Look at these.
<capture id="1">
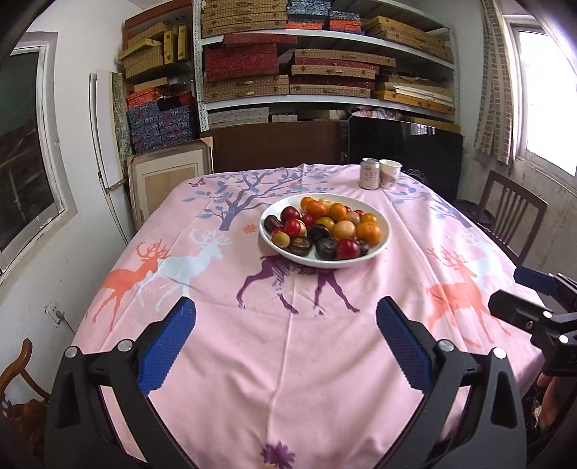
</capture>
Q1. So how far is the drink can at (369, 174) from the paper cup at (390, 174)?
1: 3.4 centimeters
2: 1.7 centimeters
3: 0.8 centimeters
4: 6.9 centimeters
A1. 4: 6.9 centimeters

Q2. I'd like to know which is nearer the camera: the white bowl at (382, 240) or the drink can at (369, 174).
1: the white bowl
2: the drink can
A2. 1: the white bowl

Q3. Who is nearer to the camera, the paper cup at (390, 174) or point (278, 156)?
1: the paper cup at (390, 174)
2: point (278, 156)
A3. 1: the paper cup at (390, 174)

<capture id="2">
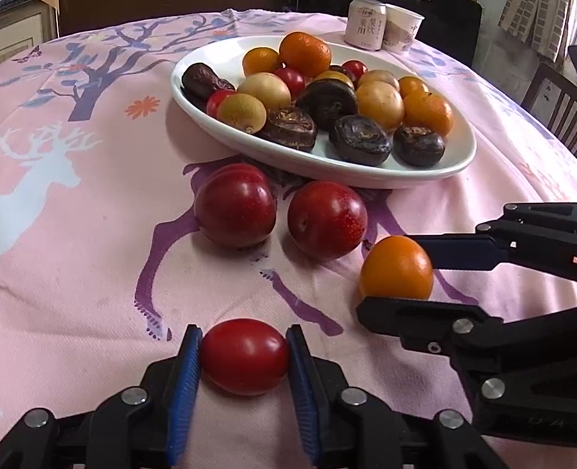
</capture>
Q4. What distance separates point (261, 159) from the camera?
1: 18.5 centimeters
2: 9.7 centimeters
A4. 1: 18.5 centimeters

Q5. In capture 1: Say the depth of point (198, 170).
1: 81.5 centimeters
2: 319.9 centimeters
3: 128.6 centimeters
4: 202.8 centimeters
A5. 3: 128.6 centimeters

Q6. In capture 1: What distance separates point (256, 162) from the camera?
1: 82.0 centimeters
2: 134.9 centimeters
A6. 2: 134.9 centimeters

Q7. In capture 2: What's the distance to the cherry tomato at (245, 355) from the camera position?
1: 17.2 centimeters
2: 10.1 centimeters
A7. 2: 10.1 centimeters

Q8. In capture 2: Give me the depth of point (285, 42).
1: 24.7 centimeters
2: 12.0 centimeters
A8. 1: 24.7 centimeters

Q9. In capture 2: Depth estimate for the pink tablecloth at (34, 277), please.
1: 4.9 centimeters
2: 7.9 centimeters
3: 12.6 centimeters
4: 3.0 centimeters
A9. 3: 12.6 centimeters

